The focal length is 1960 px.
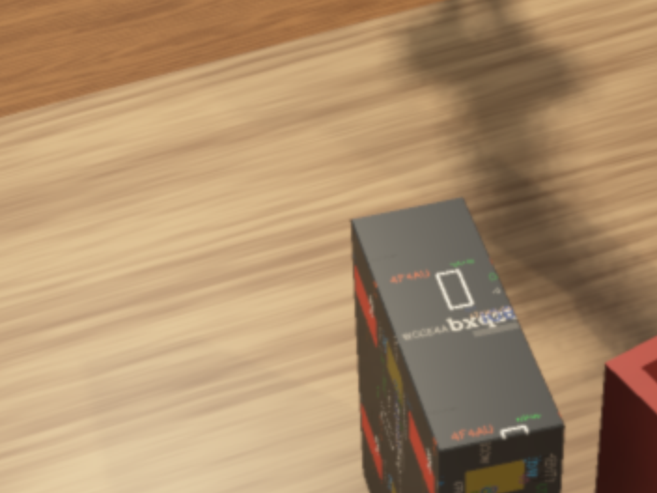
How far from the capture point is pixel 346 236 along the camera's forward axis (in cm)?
125.2

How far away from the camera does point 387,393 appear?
967 mm

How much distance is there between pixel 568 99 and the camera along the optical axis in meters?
1.340

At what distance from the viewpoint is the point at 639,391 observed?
916 millimetres

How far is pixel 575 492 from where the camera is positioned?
1092 millimetres

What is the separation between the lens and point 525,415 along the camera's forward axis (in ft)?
2.867

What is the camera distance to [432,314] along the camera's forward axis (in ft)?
3.025

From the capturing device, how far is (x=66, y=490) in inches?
43.60

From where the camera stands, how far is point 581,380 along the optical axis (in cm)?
115.3
